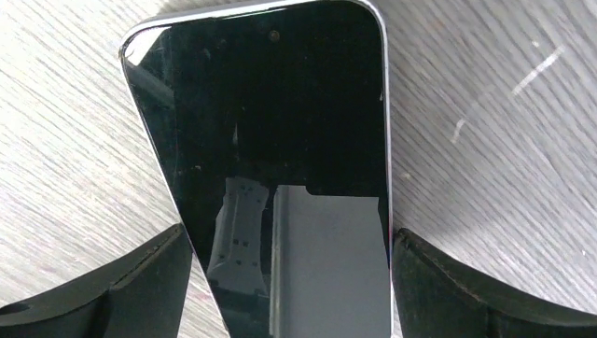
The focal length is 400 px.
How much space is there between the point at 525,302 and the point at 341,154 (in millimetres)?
63

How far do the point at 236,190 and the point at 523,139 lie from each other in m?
0.092

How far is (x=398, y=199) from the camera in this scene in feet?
0.466

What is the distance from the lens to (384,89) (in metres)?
0.112

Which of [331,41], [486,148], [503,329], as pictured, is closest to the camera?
[503,329]

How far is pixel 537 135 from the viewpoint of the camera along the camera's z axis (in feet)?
0.410

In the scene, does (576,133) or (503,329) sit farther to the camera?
(576,133)

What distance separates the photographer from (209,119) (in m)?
0.118

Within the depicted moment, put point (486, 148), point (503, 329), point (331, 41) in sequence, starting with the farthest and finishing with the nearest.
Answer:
point (486, 148)
point (331, 41)
point (503, 329)

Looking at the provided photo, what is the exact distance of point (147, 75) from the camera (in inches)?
4.42

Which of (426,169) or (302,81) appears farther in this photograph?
(426,169)

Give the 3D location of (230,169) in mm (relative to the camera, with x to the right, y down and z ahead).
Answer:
(-21, 0, 127)

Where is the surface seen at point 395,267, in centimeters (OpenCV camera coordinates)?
(3.4, 3.4, 13.8)

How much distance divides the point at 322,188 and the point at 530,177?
69mm

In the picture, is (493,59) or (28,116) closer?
(493,59)

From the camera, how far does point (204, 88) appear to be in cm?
11.4

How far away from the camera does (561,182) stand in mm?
132

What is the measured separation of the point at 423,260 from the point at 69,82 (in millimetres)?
123

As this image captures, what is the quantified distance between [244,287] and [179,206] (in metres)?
0.042

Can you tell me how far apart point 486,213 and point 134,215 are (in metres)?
0.132

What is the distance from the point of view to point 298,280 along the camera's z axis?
0.494 feet

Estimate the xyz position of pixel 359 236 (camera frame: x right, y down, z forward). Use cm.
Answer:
(2.1, 2.3, 13.9)

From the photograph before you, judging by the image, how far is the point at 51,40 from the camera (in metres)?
0.125
